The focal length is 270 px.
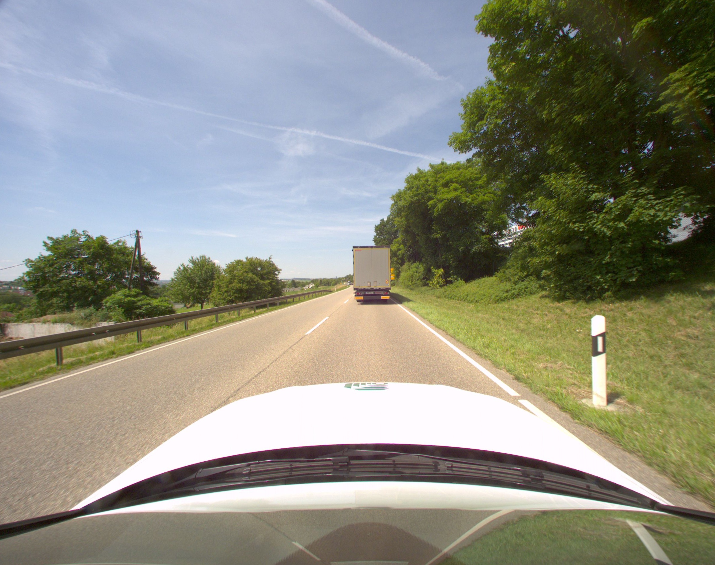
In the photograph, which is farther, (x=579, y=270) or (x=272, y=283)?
(x=272, y=283)

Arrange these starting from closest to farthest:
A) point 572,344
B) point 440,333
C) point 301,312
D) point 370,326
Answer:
point 572,344 → point 440,333 → point 370,326 → point 301,312

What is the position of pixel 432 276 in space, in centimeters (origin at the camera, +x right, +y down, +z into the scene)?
(803, -48, 3089)

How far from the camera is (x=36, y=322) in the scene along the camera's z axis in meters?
20.7

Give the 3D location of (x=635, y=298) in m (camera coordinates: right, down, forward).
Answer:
(9.72, 0.63, 9.52)

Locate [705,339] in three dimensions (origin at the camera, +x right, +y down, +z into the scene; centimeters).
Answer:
(751, 126, 585)

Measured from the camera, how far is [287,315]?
44.2 ft

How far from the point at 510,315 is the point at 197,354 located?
37.8 ft

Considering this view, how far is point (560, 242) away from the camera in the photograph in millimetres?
11996

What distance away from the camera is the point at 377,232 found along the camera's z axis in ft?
248

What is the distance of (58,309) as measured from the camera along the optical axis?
22.6m

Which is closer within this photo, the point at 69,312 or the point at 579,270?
the point at 579,270

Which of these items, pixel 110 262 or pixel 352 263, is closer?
pixel 352 263

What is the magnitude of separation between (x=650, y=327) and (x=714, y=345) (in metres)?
1.76

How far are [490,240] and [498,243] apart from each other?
2.81 feet

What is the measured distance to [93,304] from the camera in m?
23.1

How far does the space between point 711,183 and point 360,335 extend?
741 inches

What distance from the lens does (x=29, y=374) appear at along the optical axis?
5.35m

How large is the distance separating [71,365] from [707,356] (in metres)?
12.7

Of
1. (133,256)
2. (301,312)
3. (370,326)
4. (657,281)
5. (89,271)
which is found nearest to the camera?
(370,326)

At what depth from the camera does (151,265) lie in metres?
27.7

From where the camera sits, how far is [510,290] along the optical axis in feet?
50.3

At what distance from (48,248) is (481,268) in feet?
134
